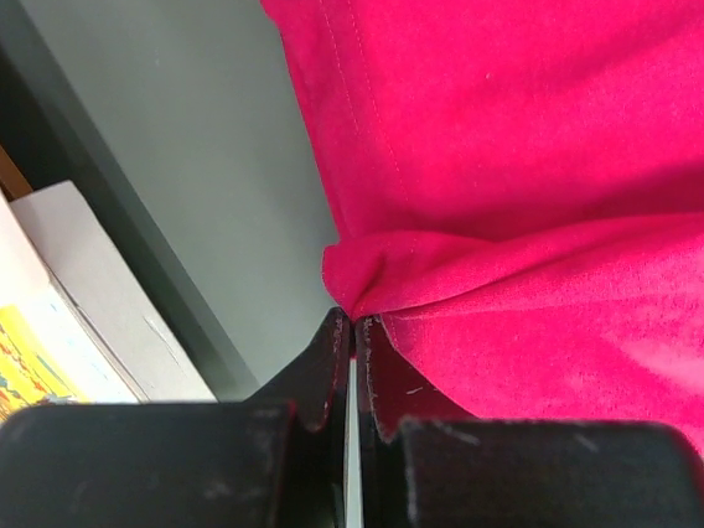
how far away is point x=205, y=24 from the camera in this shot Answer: Estimated at 145 mm.
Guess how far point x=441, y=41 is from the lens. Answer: The depth is 122 mm.
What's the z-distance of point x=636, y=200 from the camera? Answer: It's about 131 mm away.
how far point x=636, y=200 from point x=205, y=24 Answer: Roughly 135 mm in a straight line.
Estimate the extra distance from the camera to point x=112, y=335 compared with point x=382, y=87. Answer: Looks like 37 mm.
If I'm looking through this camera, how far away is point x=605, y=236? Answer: Approximately 130 mm.
